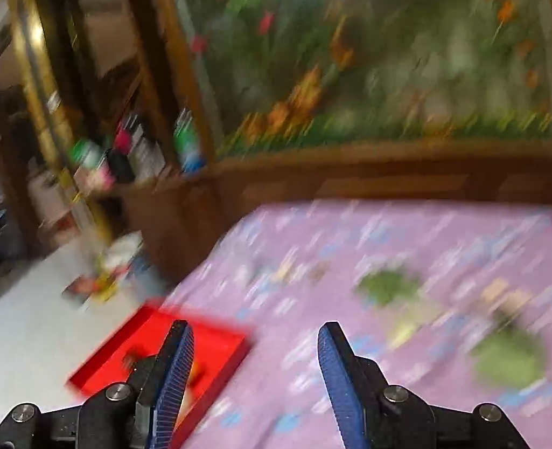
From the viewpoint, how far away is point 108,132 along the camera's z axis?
212.4 cm

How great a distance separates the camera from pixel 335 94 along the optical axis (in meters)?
1.401

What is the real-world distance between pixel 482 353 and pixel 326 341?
410mm

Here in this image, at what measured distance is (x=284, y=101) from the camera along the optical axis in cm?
149.1

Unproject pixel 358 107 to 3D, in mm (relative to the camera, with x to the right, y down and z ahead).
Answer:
(379, -533, 1412)

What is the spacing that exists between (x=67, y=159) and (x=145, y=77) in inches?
36.57

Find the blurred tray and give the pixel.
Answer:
(130, 356)

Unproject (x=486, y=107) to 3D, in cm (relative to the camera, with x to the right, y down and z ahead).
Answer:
(94.2, -53.0, 119.5)

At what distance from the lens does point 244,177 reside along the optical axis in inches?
66.04

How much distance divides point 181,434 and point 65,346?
1937 mm

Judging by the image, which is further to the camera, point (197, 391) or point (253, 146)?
point (253, 146)

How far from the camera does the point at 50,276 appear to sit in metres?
2.671

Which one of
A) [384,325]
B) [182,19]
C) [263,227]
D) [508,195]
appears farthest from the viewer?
[182,19]

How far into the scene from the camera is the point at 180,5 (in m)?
1.380

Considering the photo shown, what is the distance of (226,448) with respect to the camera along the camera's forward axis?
0.340m

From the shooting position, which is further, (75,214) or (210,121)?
(75,214)

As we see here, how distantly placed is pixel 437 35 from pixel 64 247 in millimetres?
3969

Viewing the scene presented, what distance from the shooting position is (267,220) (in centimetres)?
89.8
